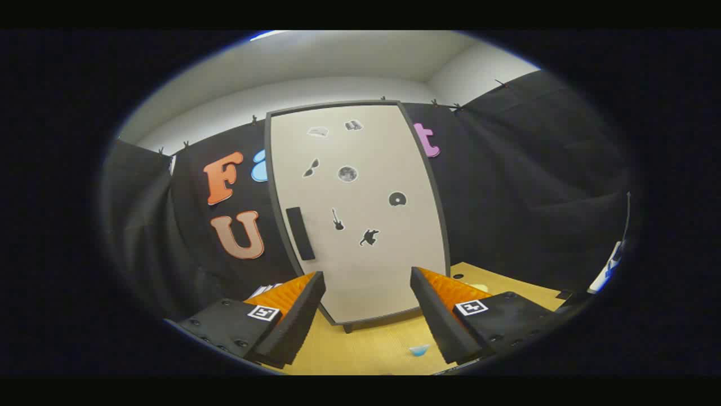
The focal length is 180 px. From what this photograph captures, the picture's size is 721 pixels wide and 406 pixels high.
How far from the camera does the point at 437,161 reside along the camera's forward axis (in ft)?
3.46

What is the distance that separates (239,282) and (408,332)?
90.3 centimetres

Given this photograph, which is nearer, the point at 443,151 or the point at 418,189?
the point at 418,189

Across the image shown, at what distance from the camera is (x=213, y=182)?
2.546ft

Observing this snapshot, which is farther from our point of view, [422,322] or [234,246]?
[234,246]

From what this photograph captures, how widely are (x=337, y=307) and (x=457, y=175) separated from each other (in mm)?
1078

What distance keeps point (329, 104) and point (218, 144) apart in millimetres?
866

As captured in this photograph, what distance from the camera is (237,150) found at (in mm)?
809

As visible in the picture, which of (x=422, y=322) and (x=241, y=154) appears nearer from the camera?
(x=422, y=322)

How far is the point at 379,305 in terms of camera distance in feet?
1.54

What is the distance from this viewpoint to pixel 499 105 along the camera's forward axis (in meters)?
0.80

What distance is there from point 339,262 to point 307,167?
0.907ft

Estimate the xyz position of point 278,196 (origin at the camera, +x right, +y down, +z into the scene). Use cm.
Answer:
(-20.4, -3.8, 40.7)

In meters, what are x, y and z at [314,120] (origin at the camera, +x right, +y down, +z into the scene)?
(-0.132, -0.274, 0.427)

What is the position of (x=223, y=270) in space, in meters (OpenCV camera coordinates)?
(-0.804, 0.397, 0.770)

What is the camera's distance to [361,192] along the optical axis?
0.44m

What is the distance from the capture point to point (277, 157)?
0.41 metres

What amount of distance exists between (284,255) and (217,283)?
0.55 m

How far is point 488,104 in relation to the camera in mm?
888

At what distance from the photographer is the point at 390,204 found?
445mm

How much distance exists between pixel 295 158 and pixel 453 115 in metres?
1.26
